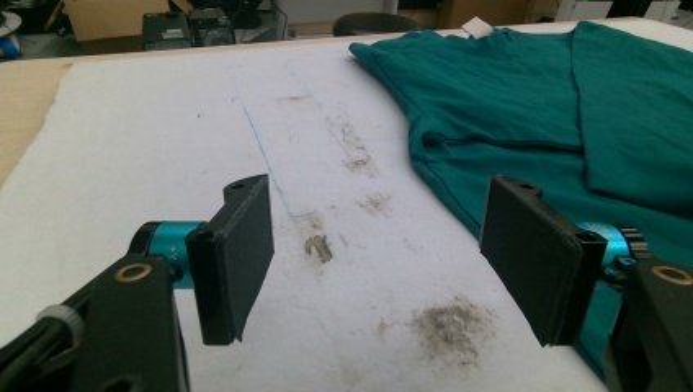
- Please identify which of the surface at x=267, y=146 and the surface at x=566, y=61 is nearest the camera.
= surface at x=267, y=146
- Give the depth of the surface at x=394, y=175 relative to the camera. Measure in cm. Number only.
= 21
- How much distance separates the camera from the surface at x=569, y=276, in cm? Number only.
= 7
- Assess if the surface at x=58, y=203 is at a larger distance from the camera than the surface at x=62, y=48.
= No.
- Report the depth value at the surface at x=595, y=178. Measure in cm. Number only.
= 21
